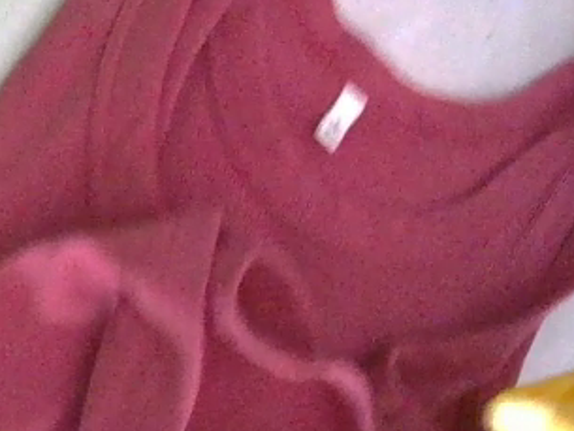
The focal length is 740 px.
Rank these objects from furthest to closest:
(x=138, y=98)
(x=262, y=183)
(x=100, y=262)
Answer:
(x=262, y=183) → (x=138, y=98) → (x=100, y=262)

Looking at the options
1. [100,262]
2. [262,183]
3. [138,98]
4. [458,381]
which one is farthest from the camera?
[458,381]

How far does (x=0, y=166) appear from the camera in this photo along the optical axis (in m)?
0.203

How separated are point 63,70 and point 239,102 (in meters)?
0.062

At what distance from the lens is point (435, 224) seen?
29.7 centimetres

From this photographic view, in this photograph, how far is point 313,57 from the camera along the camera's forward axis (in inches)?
10.36

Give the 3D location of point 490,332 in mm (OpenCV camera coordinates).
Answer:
(77, 46, 302)

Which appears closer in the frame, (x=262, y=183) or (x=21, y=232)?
(x=21, y=232)

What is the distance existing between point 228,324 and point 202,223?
0.028 metres

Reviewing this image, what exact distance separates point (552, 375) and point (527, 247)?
5.9 cm

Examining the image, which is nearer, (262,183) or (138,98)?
(138,98)

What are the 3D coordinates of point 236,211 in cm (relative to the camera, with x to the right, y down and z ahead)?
(-1.8, -0.1, 25.2)

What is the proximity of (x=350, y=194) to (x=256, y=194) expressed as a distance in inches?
1.52

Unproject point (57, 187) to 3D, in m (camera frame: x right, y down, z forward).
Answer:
(-0.068, -0.009, 0.212)

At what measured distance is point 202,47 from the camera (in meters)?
0.241

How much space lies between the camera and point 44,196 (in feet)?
0.688

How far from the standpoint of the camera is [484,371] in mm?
299

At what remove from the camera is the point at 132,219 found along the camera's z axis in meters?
0.222

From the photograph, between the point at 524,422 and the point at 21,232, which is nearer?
the point at 21,232

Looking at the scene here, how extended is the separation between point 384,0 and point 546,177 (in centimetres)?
9.9

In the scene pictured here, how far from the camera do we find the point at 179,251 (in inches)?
7.50

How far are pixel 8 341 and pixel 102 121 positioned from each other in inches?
2.79

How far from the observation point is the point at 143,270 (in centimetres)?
18.7
